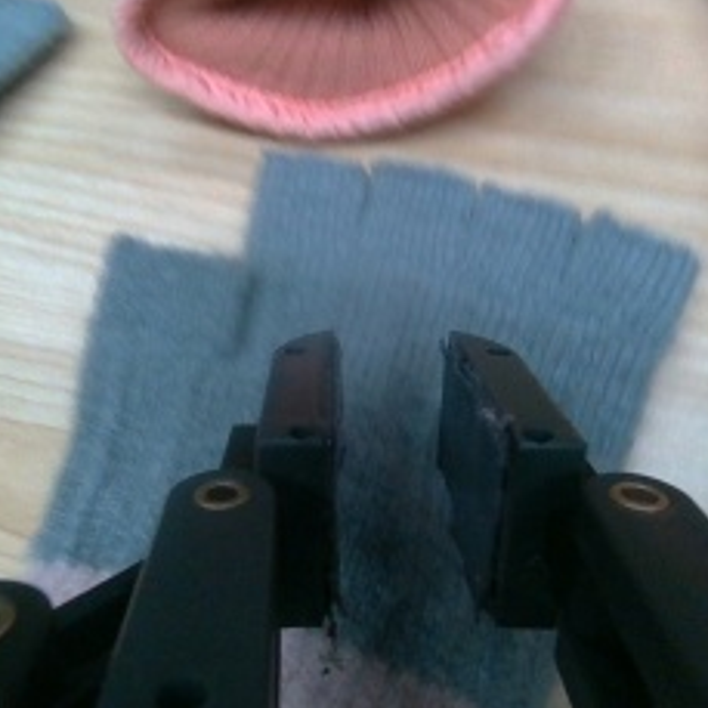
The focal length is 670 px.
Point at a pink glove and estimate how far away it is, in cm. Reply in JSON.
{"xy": [307, 63], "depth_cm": 15.7}
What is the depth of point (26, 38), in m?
0.177
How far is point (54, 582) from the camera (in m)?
0.124
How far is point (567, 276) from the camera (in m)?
0.147
